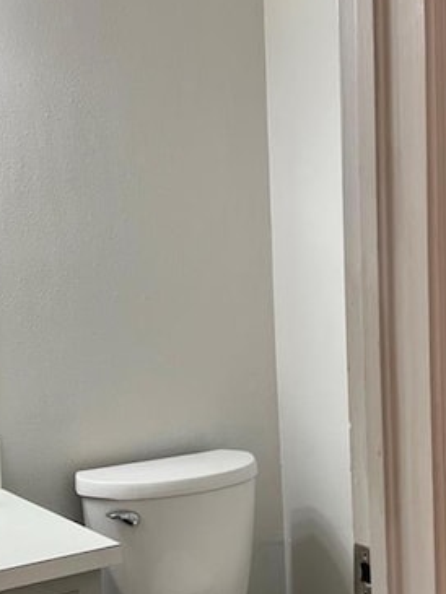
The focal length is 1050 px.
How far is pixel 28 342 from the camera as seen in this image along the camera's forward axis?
7.15 ft

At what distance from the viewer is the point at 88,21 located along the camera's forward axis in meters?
2.25

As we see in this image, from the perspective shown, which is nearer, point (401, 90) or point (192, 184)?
point (401, 90)

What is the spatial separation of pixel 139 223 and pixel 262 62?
511 mm

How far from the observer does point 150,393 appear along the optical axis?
2.36 metres

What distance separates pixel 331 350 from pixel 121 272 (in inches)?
20.0

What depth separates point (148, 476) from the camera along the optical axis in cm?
215

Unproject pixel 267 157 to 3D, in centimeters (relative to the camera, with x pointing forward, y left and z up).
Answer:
(254, -10, 33)

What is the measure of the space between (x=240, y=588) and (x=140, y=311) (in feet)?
2.12

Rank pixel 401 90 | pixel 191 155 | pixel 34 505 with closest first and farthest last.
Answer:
1. pixel 401 90
2. pixel 34 505
3. pixel 191 155

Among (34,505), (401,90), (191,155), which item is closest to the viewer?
(401,90)

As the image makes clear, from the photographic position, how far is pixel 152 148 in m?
2.35

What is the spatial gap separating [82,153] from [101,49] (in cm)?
23

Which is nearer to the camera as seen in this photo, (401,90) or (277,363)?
(401,90)

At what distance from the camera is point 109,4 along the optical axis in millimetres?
2278

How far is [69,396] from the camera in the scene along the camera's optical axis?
224 cm

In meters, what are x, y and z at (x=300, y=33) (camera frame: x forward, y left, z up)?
(2.41, -0.17, 0.59)

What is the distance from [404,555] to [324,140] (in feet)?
4.92

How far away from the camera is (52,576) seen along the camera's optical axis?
1653 millimetres

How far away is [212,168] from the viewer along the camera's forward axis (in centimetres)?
245

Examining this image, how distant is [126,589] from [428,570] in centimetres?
127

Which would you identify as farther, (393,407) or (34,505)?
(34,505)

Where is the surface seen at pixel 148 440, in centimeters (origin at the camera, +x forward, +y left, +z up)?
(236, 17, -32)
